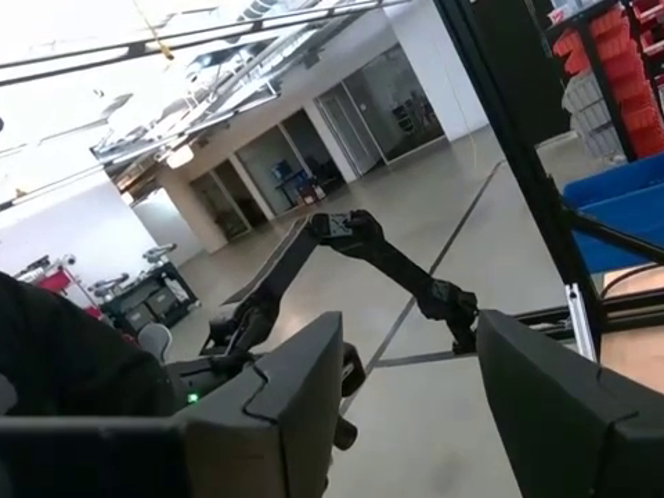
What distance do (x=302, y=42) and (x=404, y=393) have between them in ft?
16.59

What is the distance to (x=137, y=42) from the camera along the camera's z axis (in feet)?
9.00

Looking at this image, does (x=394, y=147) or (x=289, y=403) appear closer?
(x=289, y=403)

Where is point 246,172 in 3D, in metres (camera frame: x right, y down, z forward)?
(-1.232, -1.125, 6.692)

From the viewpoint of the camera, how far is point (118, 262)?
5769 mm

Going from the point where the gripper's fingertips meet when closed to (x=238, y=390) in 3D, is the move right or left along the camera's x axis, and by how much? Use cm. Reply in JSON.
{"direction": "left", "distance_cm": 3.3}

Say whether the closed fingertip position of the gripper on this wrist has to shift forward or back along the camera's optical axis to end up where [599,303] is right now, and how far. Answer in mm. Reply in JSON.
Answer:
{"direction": "forward", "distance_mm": 605}

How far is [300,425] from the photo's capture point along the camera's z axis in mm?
68

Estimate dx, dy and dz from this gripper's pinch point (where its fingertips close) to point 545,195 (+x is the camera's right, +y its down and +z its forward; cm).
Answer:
(30.7, -10.0, 54.9)

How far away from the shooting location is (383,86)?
636.9 centimetres

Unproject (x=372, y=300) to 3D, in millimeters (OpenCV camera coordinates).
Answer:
(341, 424, 3647)

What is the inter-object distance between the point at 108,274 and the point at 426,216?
3.91 metres

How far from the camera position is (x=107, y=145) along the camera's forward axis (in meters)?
5.65

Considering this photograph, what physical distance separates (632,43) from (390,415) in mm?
2161

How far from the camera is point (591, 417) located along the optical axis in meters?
0.06

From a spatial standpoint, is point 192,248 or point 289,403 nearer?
point 289,403

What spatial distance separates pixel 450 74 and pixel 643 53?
4.06 metres

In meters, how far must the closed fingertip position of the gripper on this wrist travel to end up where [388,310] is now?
3.29

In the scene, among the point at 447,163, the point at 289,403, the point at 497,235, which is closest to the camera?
the point at 289,403

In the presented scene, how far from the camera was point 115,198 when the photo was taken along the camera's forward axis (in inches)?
232.46

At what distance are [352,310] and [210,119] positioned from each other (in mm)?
3757

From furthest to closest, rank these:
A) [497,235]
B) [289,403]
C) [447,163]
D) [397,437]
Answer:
1. [447,163]
2. [497,235]
3. [397,437]
4. [289,403]

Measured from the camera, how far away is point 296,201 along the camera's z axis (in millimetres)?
6891

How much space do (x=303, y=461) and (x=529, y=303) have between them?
2643 mm

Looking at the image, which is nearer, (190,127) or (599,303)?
(599,303)

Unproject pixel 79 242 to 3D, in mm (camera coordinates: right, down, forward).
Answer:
(-2984, -72, 5527)

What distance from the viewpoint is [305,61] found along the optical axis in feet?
20.43
